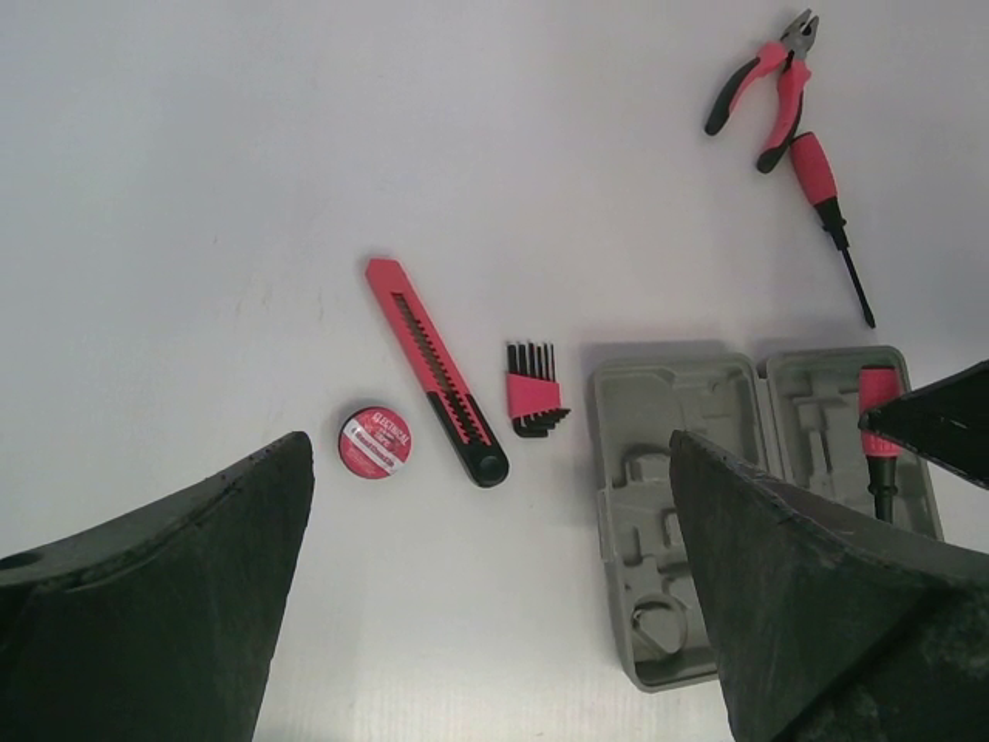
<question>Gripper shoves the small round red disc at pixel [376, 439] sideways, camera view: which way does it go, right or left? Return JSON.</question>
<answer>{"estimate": "left"}</answer>
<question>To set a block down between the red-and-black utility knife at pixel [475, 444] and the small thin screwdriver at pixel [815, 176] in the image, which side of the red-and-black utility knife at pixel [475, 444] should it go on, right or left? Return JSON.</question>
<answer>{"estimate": "right"}</answer>
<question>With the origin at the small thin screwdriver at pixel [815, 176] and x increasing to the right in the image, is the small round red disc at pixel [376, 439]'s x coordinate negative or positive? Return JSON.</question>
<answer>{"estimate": "negative"}</answer>
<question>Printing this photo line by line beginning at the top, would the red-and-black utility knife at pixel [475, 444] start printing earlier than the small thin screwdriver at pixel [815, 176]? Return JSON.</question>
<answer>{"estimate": "no"}</answer>
